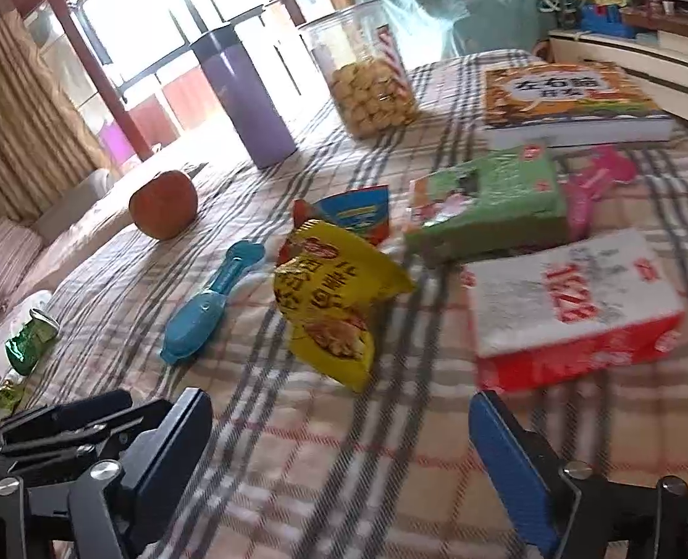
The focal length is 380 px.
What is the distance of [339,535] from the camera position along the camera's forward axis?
0.399ft

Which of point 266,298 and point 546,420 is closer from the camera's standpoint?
point 546,420

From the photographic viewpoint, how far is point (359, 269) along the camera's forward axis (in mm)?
169

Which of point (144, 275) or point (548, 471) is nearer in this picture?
point (548, 471)

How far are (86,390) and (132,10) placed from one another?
3.884 metres

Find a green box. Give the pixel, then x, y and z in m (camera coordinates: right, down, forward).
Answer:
[488,203], at (0.068, -0.036, 0.168)

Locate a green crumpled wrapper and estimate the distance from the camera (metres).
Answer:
(31, 338), 0.348 metres

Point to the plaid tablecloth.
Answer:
(391, 483)

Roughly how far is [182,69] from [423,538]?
13.000 ft

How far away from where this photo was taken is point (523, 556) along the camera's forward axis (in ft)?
0.294

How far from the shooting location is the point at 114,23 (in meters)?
2.483

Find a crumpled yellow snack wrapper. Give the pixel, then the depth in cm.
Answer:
[339, 298], 15.6 cm

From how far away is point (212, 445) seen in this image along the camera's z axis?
0.586 feet

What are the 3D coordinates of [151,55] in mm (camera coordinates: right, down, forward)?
(-1841, -2186, 2870)

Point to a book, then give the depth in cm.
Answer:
[566,104], 24.8 cm

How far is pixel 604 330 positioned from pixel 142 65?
4034mm

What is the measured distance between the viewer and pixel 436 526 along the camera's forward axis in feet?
0.365

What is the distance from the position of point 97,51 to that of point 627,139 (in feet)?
13.160

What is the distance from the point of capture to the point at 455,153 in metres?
0.299

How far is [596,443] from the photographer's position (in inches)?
4.11

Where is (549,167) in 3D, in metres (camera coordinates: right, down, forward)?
(0.098, -0.054, 0.157)

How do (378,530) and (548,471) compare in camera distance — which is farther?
(378,530)
